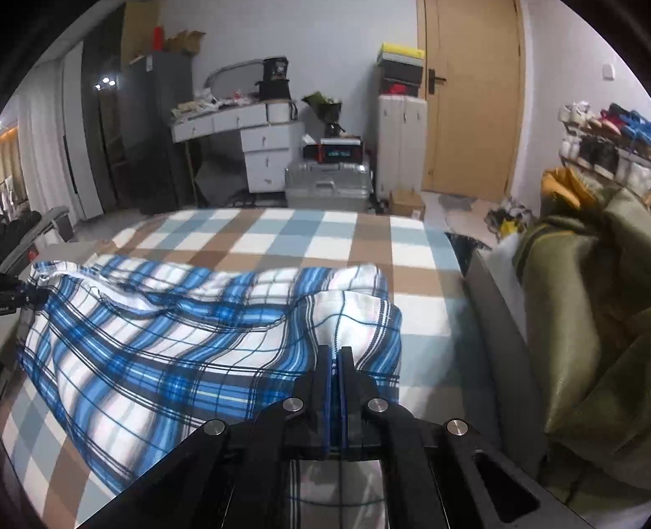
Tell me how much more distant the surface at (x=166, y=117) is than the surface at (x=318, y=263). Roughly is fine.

Approx. 1102 mm

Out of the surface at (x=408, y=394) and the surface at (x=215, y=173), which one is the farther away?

The surface at (x=215, y=173)

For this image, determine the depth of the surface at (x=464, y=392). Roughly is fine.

Approx. 180 mm

